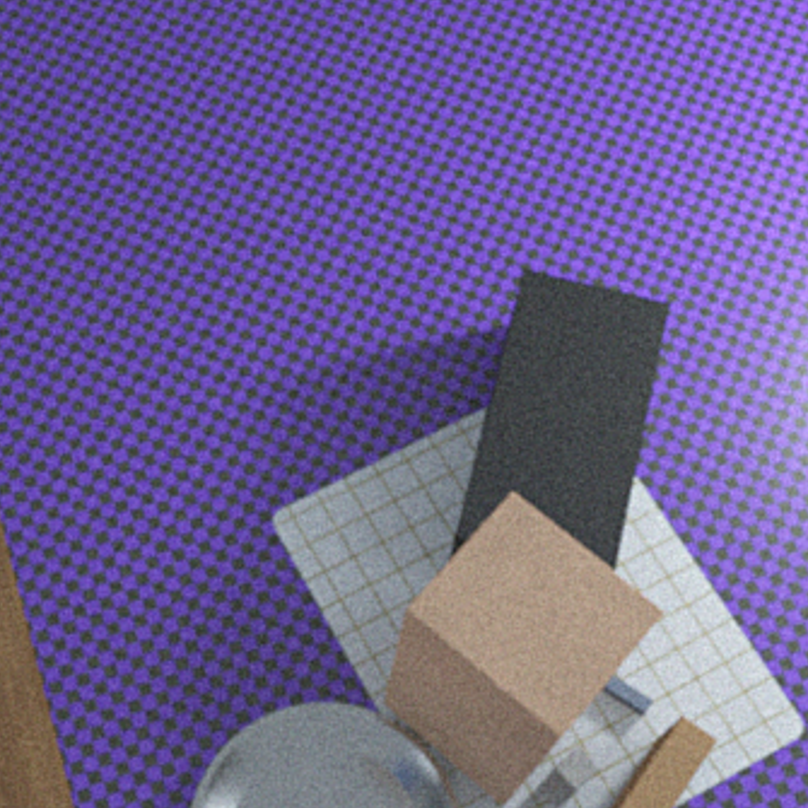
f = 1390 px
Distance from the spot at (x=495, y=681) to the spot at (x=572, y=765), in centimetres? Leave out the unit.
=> 16.5
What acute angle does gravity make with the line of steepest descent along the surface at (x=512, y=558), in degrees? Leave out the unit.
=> 90
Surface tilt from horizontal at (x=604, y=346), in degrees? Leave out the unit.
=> 0
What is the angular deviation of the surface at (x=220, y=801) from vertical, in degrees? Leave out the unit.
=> 59
